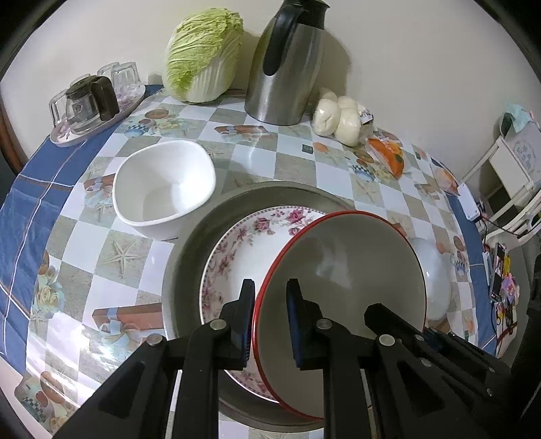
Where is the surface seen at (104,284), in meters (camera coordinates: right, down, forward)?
(-0.183, 0.059, 0.171)

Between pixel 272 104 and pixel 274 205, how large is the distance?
0.812ft

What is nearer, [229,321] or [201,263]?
[229,321]

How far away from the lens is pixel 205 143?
29.8 centimetres

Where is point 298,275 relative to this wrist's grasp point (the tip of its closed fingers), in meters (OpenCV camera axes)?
(0.019, -0.006, 0.003)

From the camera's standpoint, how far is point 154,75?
364mm

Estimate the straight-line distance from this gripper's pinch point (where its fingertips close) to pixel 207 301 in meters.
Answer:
0.049

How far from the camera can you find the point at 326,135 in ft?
1.198

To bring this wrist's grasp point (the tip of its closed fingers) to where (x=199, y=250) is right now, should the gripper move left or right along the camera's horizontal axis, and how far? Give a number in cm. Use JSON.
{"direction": "left", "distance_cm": 5.4}

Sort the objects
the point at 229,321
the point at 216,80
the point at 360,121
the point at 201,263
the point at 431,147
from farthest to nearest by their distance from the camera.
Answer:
1. the point at 431,147
2. the point at 360,121
3. the point at 216,80
4. the point at 201,263
5. the point at 229,321

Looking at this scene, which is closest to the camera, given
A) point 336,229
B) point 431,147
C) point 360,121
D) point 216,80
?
point 336,229

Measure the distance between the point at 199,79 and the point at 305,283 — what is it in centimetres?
37.7

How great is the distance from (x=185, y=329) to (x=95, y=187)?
256mm

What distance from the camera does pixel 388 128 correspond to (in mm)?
464

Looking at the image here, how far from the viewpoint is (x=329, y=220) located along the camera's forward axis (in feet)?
0.390

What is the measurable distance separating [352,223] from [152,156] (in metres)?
0.221

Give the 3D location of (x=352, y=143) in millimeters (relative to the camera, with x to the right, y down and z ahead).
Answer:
(166, -176, 364)

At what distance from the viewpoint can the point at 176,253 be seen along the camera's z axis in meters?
0.145

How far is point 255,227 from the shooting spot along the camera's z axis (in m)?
0.187

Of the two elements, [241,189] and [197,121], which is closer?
[241,189]

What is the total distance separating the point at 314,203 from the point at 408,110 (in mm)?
483

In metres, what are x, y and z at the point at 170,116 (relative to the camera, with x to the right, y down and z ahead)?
(-0.190, -0.221, 0.319)

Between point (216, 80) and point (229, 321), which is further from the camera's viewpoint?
point (216, 80)

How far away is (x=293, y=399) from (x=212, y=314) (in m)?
0.086

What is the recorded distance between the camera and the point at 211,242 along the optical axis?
162mm

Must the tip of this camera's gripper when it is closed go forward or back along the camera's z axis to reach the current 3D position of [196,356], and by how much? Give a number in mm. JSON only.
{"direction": "back", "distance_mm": 72}

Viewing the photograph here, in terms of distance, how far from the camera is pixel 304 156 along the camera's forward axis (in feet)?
1.071
